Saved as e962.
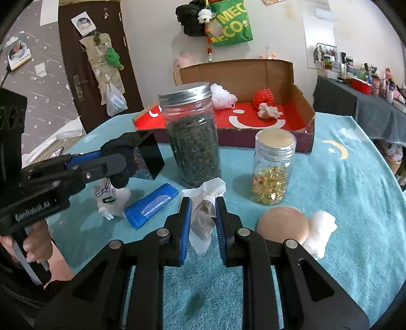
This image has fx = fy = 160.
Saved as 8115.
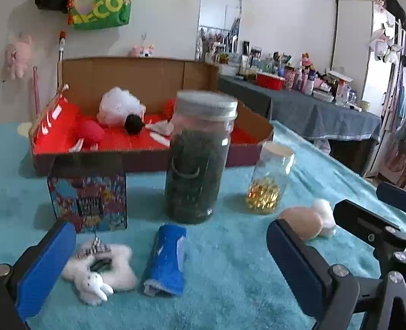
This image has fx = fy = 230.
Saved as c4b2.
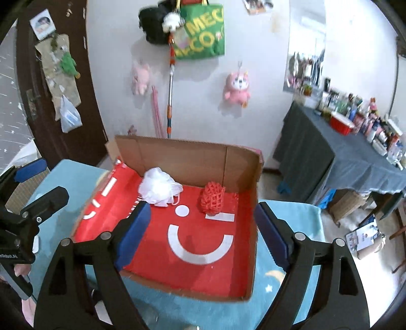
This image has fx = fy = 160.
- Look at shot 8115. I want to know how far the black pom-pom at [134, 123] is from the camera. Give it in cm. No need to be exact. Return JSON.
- {"answer_cm": 40}
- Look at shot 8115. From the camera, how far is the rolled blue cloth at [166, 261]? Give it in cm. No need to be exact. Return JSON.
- {"answer_cm": 17}
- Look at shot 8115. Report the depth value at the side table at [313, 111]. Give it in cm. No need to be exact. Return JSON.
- {"answer_cm": 102}
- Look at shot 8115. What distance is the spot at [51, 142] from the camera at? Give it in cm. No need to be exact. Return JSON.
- {"answer_cm": 29}
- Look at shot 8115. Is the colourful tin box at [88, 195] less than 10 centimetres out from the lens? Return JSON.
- {"answer": false}
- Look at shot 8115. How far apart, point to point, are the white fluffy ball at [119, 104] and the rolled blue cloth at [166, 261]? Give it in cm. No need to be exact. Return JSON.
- {"answer_cm": 34}
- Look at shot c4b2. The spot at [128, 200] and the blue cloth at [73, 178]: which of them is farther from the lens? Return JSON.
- {"answer": "blue cloth at [73, 178]"}
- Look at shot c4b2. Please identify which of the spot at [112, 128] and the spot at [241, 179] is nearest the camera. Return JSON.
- {"answer": "spot at [241, 179]"}
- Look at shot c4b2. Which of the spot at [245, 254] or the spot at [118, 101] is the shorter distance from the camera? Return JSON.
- {"answer": "spot at [245, 254]"}
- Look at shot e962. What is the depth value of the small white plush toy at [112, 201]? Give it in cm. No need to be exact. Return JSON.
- {"answer_cm": 18}
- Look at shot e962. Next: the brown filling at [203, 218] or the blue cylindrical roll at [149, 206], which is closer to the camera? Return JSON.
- {"answer": "brown filling"}
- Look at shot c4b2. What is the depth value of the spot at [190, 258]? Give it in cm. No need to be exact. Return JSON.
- {"answer_cm": 26}
